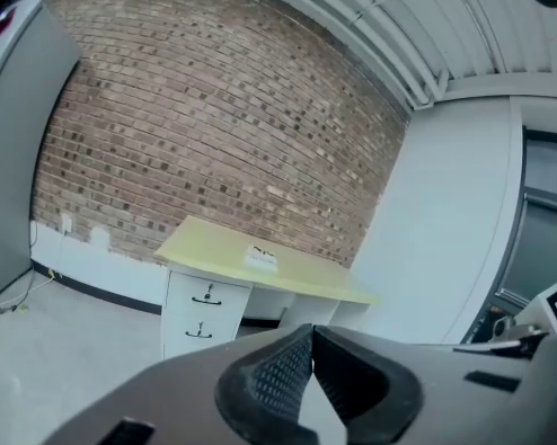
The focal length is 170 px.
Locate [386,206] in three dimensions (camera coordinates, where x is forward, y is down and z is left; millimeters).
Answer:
(1443, -175, -1027)

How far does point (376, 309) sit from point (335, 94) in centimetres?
181.3

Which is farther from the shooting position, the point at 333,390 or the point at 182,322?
the point at 182,322

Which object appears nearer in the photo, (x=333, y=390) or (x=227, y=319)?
(x=333, y=390)

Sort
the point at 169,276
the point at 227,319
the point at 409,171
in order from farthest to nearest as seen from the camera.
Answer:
1. the point at 409,171
2. the point at 227,319
3. the point at 169,276

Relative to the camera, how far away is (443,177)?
3.281 ft

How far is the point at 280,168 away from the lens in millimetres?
1171

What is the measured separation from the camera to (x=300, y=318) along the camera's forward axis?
109.5 centimetres

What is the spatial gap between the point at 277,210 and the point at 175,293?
83.2cm

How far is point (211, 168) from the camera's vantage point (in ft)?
3.41

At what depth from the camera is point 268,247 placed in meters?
1.07

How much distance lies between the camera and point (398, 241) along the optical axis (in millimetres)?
1208

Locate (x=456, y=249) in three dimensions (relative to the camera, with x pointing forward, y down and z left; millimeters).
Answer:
(775, 155, -1198)

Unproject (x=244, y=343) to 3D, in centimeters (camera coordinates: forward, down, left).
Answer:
(7.5, 6.0, 2.0)

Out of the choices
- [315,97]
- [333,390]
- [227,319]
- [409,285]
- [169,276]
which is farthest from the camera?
[315,97]

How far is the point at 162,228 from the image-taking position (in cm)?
101.4

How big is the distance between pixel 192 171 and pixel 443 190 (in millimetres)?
1815

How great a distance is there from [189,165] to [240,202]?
0.39 metres

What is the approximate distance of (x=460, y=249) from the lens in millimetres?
747

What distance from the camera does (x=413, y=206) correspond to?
1186 mm

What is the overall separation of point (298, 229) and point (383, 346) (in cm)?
125.6

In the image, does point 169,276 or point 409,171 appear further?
point 409,171

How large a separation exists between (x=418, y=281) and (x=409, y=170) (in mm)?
1048
